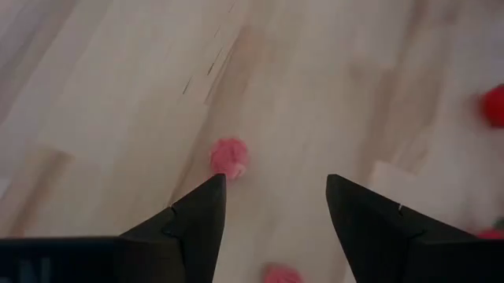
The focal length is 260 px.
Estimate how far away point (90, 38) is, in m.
0.176
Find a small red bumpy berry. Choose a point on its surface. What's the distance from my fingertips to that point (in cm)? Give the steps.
Where the fingertips would meet: at (277, 188), depth ≈ 11.0 cm
Small red bumpy berry: at (492, 103), depth ≈ 22.5 cm
Ahead = object depth - fingertip depth = 22.5 - 11.0 = 11.5 cm
Right of the fingertips ≈ 20.3 cm
Down from the fingertips ≈ -5.5 cm
Distance = √(ahead² + right² + down²) = √(11.5² + 20.3² + (-5.5)²) = 24.0 cm
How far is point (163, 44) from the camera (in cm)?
18.6
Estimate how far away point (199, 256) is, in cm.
7.1
